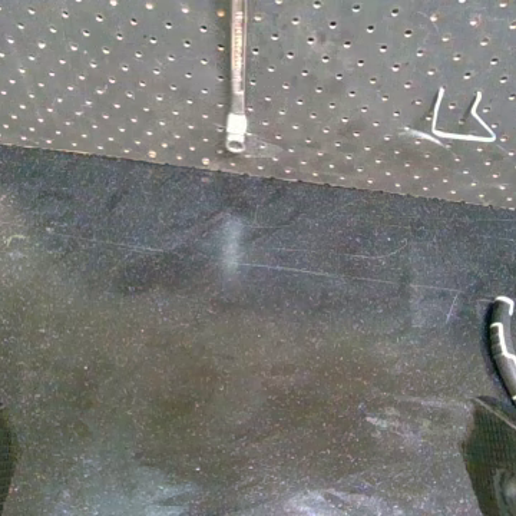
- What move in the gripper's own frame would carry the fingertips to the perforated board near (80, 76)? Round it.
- 6 in left, 1 in up, 13 in forward.
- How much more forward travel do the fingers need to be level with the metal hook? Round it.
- 13 in.
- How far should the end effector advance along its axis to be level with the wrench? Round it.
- 12 in.
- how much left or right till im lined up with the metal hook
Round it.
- 6 in right.
